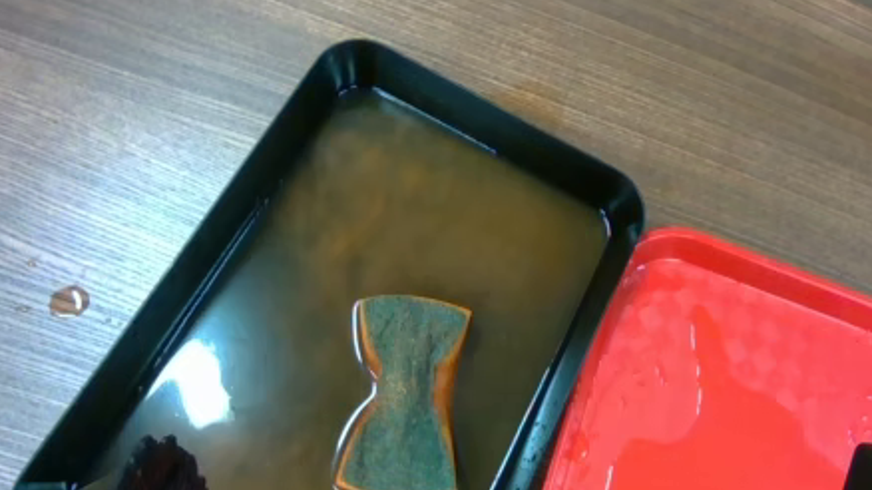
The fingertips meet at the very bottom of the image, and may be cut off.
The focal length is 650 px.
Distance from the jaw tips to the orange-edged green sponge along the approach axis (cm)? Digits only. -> 16.4
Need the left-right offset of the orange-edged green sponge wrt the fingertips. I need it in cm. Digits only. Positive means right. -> -5.5
